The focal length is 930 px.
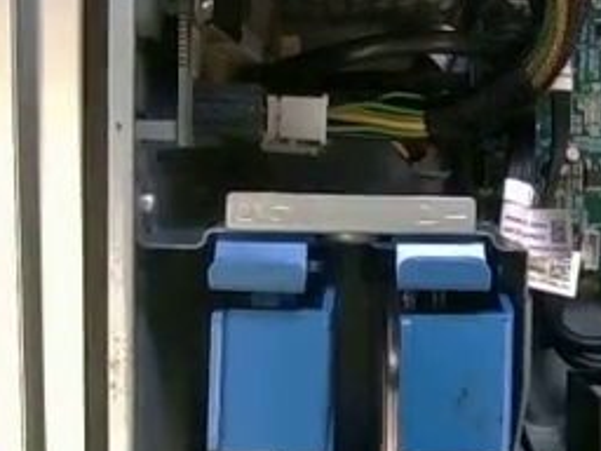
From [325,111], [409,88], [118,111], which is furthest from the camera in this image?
[409,88]

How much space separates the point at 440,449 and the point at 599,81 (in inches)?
6.62

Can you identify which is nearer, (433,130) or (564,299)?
(433,130)

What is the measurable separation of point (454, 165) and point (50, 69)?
15.3 cm

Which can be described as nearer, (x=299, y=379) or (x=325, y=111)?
(x=299, y=379)

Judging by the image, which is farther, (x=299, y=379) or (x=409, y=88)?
(x=409, y=88)

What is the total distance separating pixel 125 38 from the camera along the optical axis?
0.150 metres

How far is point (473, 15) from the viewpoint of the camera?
0.279m

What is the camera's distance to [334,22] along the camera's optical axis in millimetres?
285

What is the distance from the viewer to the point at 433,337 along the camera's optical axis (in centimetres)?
16.4

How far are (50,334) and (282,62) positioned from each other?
160 millimetres

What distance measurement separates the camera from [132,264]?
153 mm

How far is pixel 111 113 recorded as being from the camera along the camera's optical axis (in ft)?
0.497

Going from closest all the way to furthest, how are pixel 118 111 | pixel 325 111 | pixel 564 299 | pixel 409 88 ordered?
pixel 118 111 → pixel 325 111 → pixel 409 88 → pixel 564 299

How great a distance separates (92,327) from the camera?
13.18 inches

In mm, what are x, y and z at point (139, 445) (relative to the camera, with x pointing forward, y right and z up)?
(158, -26, -36)

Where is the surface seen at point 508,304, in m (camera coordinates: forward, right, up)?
(0.164, 0.038, -0.014)

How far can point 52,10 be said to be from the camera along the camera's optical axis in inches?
12.82

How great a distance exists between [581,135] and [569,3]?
0.273 ft

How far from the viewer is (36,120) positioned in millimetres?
329

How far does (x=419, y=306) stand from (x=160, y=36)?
6.8 centimetres

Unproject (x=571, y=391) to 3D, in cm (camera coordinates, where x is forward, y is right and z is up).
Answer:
(24.6, 7.4, -4.5)

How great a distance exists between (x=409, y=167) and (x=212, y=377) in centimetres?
9.7
